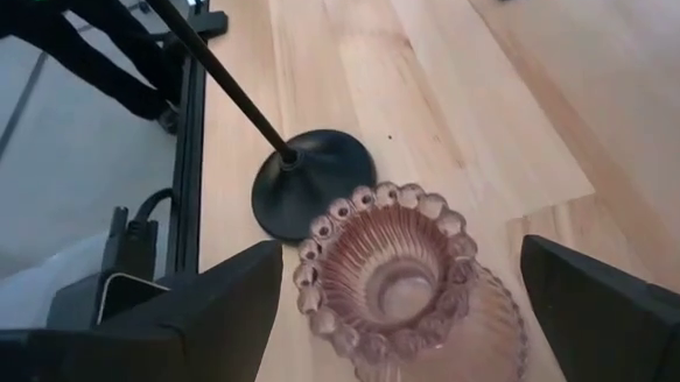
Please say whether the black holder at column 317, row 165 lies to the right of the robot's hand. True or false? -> False
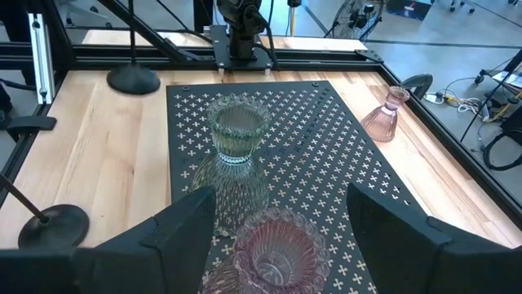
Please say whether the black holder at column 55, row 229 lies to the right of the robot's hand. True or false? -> False
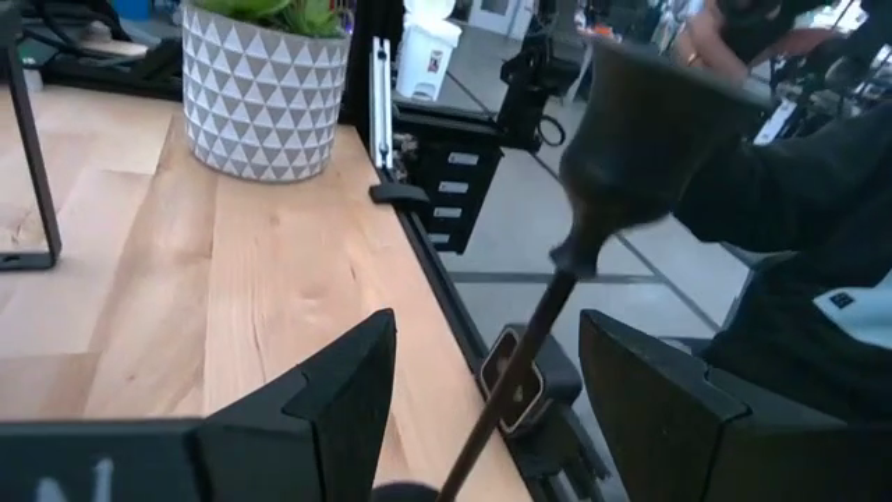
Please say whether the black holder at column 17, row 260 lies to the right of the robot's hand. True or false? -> False
